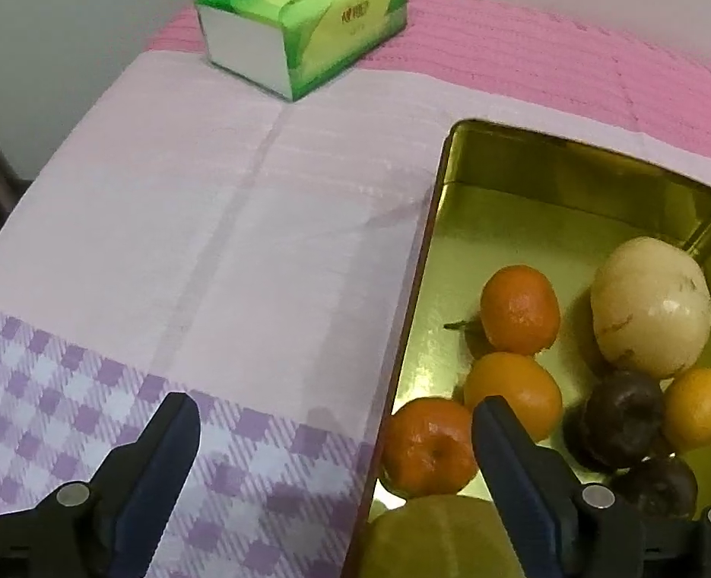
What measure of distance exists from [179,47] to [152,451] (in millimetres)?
365

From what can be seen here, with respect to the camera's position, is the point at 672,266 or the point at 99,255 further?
the point at 99,255

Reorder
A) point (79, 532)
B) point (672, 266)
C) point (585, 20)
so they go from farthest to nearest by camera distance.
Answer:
1. point (585, 20)
2. point (672, 266)
3. point (79, 532)

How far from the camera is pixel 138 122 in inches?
11.41

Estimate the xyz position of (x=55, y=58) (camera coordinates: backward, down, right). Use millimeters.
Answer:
(-539, -349, -451)

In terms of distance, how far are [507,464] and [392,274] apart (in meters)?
0.146

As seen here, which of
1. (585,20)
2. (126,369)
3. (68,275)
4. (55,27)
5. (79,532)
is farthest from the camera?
(55,27)

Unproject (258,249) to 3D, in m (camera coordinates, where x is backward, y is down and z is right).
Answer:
(-0.235, -0.020, -0.050)

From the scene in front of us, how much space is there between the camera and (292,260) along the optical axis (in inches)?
9.12

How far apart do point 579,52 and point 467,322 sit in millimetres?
289

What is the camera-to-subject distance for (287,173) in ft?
0.856

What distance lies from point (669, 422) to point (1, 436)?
1.048 feet

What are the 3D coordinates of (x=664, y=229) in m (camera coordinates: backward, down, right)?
(-0.234, -0.034, 0.185)

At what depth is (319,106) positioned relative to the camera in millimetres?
292

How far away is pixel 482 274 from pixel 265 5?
21.1cm

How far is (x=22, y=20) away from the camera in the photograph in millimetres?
475

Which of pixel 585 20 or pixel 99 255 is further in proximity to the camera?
pixel 585 20

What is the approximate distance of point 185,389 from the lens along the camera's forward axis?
0.647 feet

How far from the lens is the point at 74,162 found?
27.4 cm

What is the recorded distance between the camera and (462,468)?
154 mm

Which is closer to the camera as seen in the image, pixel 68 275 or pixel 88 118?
pixel 68 275

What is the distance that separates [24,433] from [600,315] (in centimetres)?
27.9

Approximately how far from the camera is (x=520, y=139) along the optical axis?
0.214 meters
